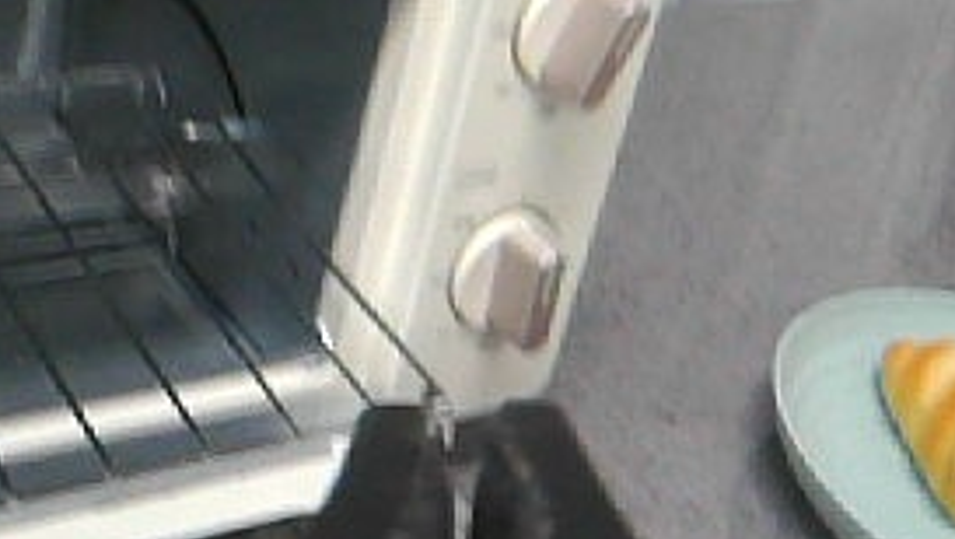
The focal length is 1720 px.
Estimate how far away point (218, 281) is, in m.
0.503
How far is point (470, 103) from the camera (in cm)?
43.7
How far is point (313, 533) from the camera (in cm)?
9.2
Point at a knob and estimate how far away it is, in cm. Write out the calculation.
Location: (508, 274)
Edges: (489, 333), (530, 210)
Apparent span = √((530 − 489)² + (333 − 210)²) = 130 px
Real span ≈ 3.6 cm
Depth = focal length × real span ÷ apparent span = 1720 × 3.6 ÷ 130 = 47.6 cm
